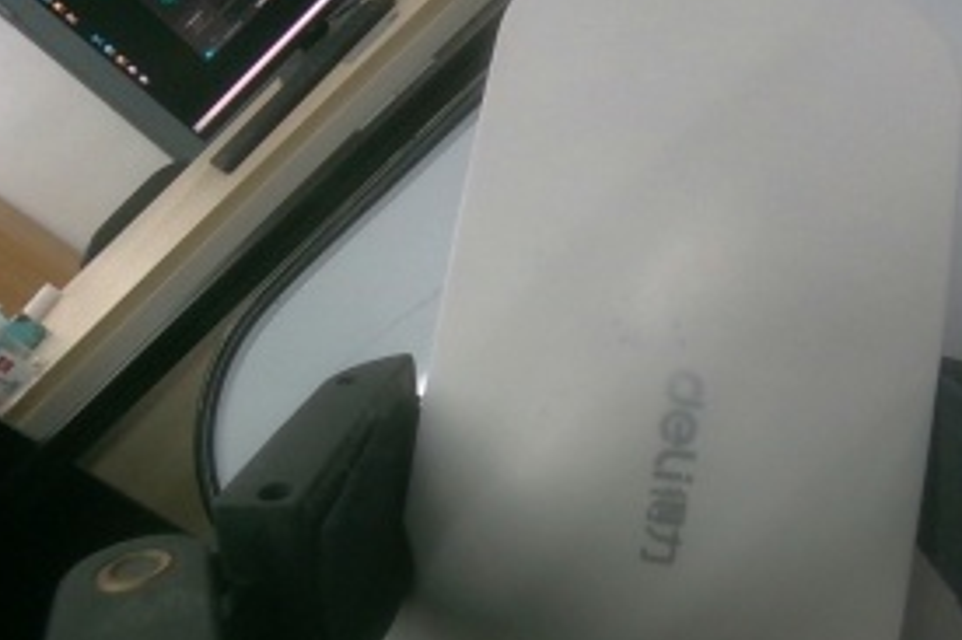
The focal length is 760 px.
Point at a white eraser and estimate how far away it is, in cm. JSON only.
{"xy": [676, 403], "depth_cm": 8.7}
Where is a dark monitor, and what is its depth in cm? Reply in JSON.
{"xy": [173, 15], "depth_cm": 137.0}
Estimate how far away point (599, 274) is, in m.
0.089
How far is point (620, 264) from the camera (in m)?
0.090
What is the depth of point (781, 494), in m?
0.086
